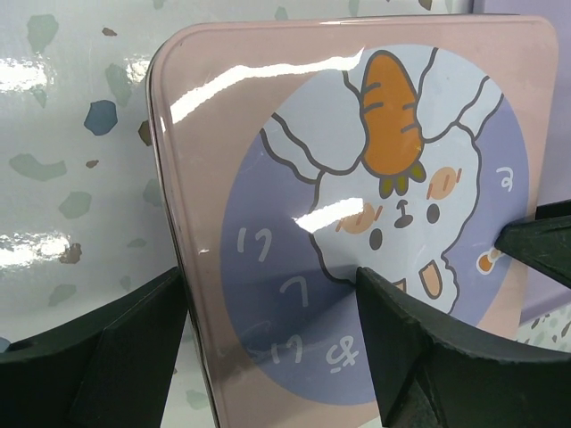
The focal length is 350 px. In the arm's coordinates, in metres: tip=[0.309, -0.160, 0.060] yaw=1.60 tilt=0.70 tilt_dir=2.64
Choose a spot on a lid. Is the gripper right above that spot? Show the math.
Lid: pixel (326, 149)
Going straight down, the gripper lands at: (271, 274)
Error right in the image ≈ 0.018 m
Error up in the image ≈ 0.053 m
Image right, in the arm's axes = (cos(yaw), sin(yaw)) = (cos(1.60), sin(1.60)) = (-0.029, 1.000)
Image up, in the arm's axes = (-sin(yaw), cos(yaw)) = (-1.000, -0.029)
Move = error right × image right + error up × image up = 0.018 × (-0.029, 1.000) + 0.053 × (-1.000, -0.029) = (-0.054, 0.016) m
Goal = tip + move = (0.309, -0.160) + (-0.054, 0.016) = (0.255, -0.144) m
Length of the move = √((-0.054)² + 0.016²) = 0.056 m
Lined up (within 0.02 m)? 0.056 ≥ 0.02, so no
